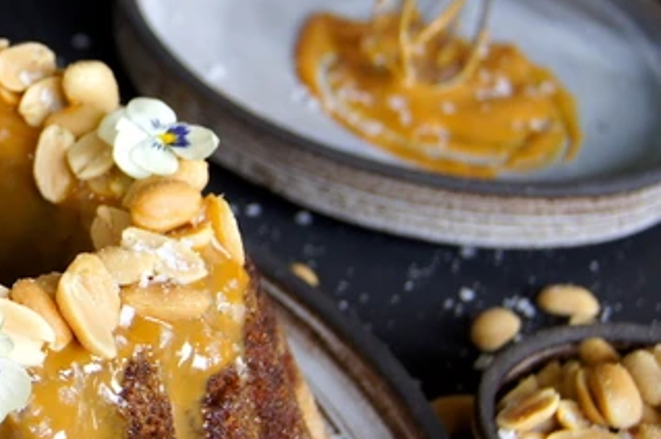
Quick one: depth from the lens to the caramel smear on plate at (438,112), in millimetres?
759 mm or so.
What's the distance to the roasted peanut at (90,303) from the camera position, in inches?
I'd estimate 20.2 in.
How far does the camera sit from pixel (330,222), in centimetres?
70.9 cm from the camera.
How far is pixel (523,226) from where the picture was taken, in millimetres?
It's 689 mm away.
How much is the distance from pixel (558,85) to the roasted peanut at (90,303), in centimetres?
Estimated: 29.9 cm.
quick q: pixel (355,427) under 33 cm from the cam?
no
